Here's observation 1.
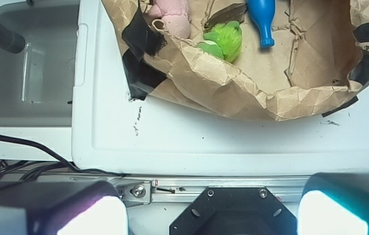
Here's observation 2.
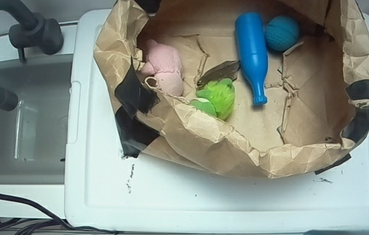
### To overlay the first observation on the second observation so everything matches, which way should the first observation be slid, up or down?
down

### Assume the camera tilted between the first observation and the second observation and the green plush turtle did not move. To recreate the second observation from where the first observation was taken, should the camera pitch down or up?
up

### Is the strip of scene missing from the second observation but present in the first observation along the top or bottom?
bottom

